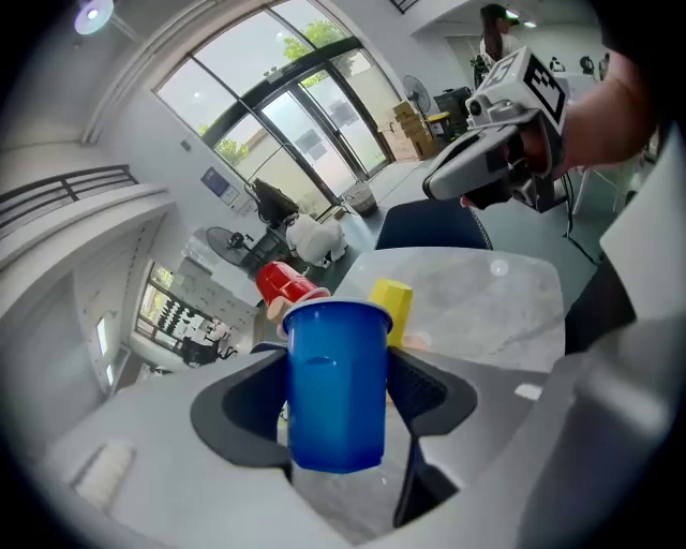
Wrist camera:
<question>How far from the camera would you say the point at 472,262 is? [metres] Round it. Just the number.</question>
<answer>0.3</answer>
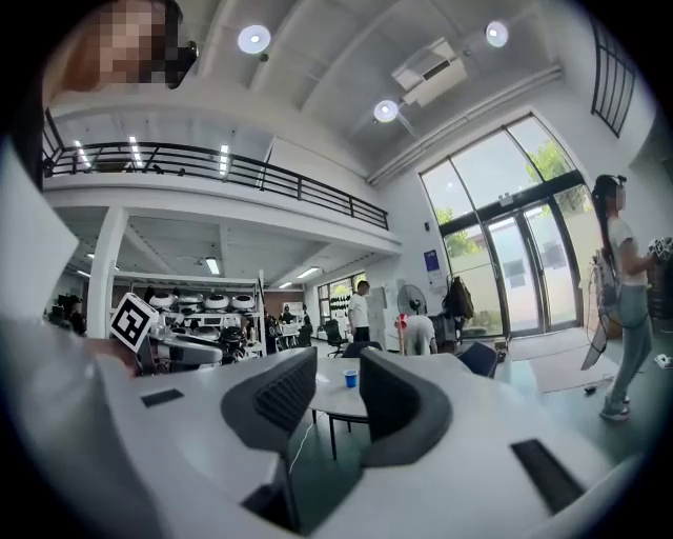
<question>How far from the camera would you say the distant blue cup @ 350,378 is? [metres] Round it. Just the number.</question>
<answer>0.7</answer>
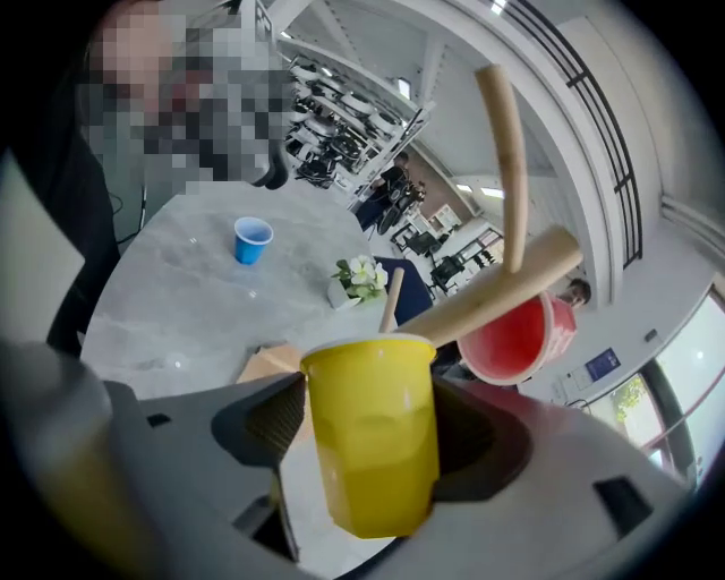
<question>How far from the camera would you say the point at 332,136 is? [metres] Round it. Just the number.</question>
<answer>1.3</answer>
